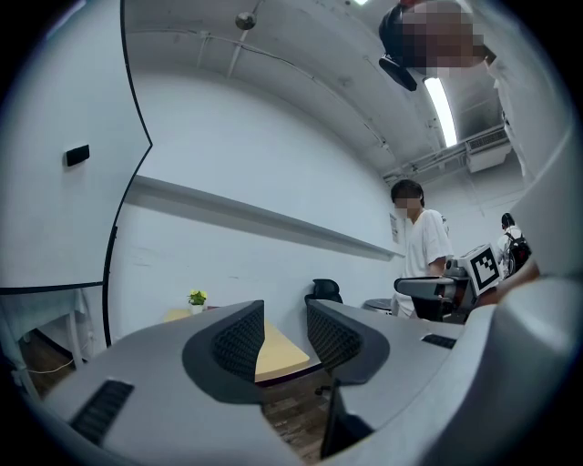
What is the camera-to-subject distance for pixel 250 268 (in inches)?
38.93

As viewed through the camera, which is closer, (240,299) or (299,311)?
(240,299)

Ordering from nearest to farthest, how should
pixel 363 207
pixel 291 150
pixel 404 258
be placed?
pixel 291 150 → pixel 363 207 → pixel 404 258

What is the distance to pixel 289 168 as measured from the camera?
3.844 feet

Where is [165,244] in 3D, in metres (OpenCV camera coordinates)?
(-0.810, 0.069, 0.724)

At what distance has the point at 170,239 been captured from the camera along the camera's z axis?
747 mm

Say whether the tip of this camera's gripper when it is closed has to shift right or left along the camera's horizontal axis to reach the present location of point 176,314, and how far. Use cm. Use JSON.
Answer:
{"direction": "left", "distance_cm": 65.0}

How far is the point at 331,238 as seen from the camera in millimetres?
1469

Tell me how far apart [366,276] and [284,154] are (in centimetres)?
182.4

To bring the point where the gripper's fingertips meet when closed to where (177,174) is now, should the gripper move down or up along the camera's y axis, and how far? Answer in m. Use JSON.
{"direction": "up", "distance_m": 0.439}

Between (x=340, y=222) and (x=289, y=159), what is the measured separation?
2.644 ft

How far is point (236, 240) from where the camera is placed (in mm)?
974

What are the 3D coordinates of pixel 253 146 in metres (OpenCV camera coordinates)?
(-0.295, -0.754, 1.035)

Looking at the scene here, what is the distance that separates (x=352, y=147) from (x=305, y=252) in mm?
2075

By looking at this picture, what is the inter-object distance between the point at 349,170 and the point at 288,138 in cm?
99.5

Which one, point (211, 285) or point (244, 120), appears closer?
point (211, 285)

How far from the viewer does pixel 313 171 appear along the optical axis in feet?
4.38

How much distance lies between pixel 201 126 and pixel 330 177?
1.35m

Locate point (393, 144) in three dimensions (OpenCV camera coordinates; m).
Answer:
(1.935, -1.649, 1.869)

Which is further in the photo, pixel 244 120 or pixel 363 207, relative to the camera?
pixel 363 207

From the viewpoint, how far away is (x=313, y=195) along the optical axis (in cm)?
125.4

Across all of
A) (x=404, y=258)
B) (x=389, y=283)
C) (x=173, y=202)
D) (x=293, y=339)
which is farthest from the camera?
(x=404, y=258)

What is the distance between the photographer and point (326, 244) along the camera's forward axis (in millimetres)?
1419

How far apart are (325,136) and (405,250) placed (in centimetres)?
278.3

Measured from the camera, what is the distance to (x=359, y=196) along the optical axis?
172.4 cm

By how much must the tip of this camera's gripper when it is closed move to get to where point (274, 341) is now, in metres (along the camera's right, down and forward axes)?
(-0.070, 0.443, 0.423)

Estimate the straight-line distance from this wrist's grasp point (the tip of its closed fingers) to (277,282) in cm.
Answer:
102.2
